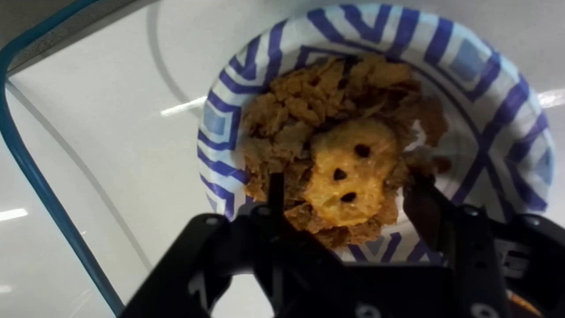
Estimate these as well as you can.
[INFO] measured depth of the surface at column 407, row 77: 14 cm
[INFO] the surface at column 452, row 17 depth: 13 cm
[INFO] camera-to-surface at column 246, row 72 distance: 13 cm
